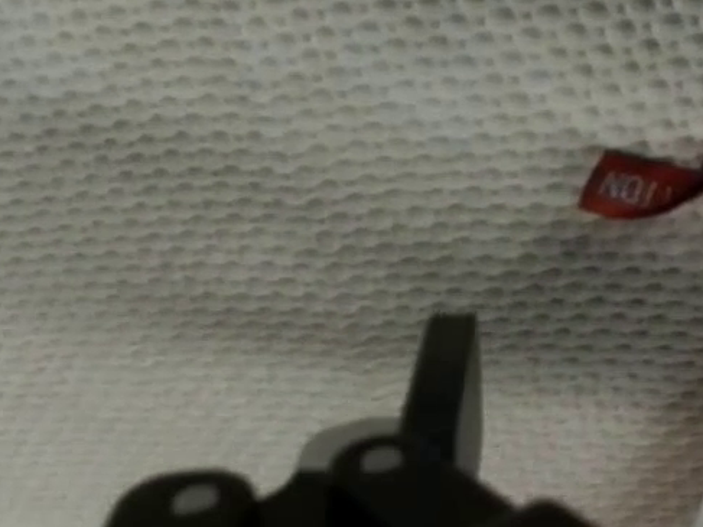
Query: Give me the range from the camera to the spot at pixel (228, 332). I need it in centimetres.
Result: 25.0 cm
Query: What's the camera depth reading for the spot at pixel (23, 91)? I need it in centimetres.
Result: 23.0 cm
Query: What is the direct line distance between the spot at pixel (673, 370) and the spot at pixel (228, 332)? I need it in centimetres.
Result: 10.1 cm
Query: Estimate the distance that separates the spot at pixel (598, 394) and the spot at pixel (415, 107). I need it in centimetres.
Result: 7.4 cm
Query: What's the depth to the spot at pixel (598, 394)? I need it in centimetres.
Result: 22.2 cm
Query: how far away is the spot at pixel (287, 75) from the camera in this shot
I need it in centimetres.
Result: 20.6 cm
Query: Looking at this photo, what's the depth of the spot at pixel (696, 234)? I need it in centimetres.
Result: 19.1 cm
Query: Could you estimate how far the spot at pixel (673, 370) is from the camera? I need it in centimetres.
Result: 20.9 cm
